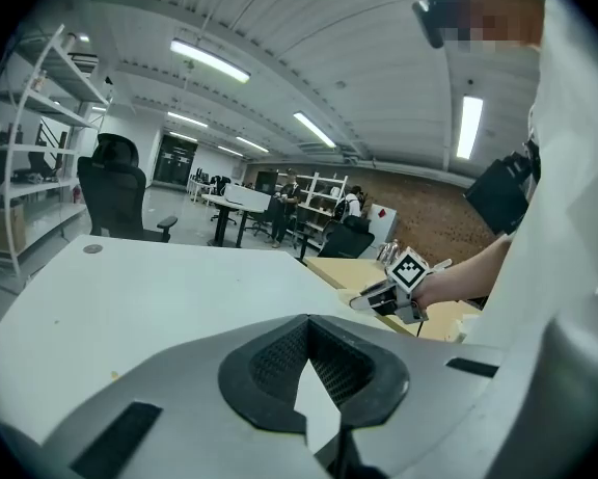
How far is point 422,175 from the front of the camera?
104.91 inches

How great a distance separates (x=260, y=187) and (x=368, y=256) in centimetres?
348.9

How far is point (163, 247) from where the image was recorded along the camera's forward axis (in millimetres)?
404

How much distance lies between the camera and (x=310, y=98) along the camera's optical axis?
79.70 inches

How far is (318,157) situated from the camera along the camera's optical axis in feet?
14.366

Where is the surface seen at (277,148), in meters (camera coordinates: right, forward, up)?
(-0.753, 4.997, 3.183)

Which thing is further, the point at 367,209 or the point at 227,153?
the point at 227,153

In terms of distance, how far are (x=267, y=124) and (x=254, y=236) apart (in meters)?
2.929

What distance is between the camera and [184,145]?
4646 mm

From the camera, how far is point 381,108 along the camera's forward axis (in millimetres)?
1858

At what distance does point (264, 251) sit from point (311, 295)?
0.316 metres

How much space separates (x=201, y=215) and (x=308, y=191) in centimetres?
293.6

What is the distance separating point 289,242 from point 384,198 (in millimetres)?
2568

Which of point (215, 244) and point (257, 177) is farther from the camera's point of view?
point (257, 177)

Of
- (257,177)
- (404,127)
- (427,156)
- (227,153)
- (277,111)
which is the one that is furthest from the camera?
(227,153)

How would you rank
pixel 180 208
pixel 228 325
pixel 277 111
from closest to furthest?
pixel 228 325 < pixel 277 111 < pixel 180 208

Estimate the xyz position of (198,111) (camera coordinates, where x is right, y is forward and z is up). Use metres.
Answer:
(-2.949, 3.389, 3.727)

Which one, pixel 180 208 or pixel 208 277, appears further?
pixel 180 208

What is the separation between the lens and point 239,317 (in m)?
0.283

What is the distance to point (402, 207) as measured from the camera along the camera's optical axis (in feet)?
10.113

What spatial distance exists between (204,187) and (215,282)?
6036 millimetres

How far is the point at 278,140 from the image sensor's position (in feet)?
14.800

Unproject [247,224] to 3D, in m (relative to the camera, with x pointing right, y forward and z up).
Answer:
(-1.423, 4.230, 0.403)
